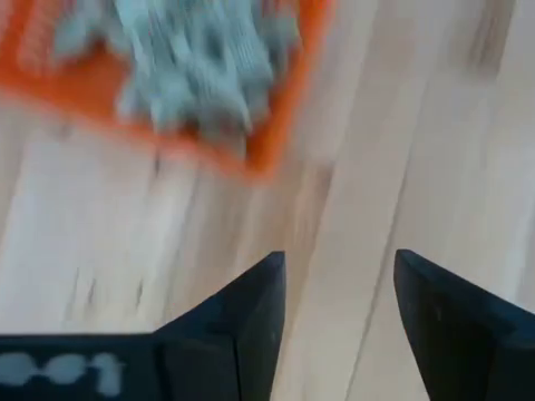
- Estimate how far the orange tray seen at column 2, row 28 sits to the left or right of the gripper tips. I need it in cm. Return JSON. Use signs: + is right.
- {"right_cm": -15.8}
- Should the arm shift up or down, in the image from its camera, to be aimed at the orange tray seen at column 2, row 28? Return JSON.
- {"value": "up"}
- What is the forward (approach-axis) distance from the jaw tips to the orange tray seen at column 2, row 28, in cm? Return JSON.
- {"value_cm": 9.2}
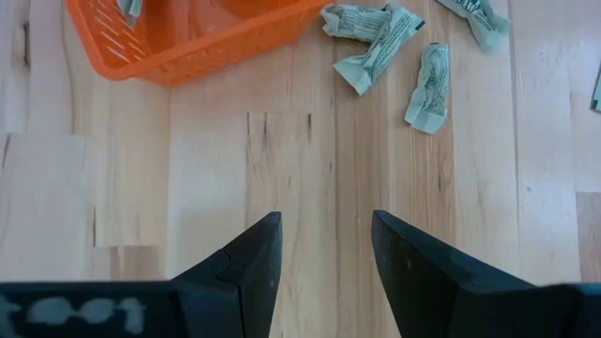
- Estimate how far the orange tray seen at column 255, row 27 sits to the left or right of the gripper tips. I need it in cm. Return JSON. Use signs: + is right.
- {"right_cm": -3.0}
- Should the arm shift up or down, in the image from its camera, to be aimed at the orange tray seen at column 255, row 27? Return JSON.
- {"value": "up"}
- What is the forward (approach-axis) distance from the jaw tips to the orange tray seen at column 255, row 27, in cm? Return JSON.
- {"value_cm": 4.5}
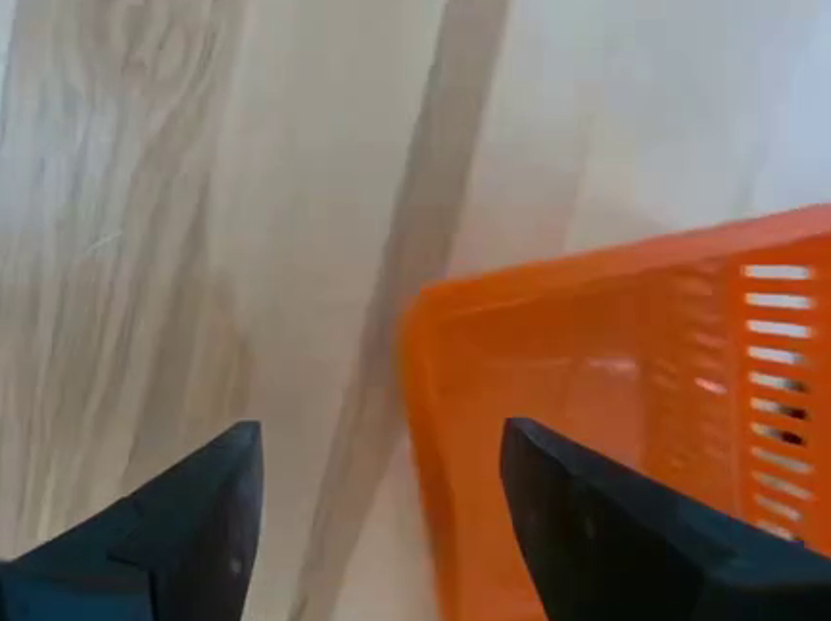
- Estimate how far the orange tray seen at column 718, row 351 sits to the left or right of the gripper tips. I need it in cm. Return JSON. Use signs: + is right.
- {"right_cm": 9.6}
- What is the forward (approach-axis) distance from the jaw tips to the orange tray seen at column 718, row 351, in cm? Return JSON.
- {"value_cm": 6.2}
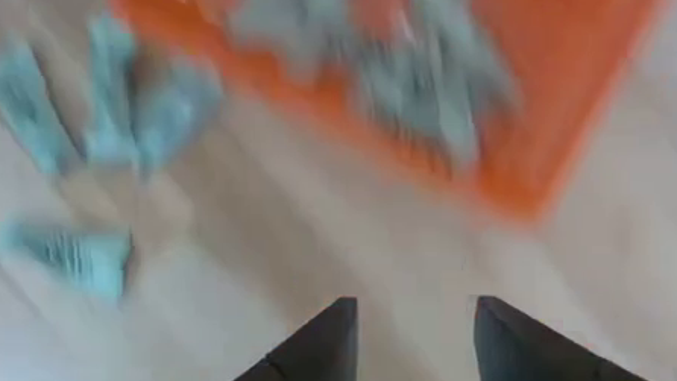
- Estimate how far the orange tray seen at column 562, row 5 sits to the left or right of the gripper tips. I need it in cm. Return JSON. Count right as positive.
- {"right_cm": 6.6}
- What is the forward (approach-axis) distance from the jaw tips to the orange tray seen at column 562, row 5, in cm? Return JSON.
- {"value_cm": 12.1}
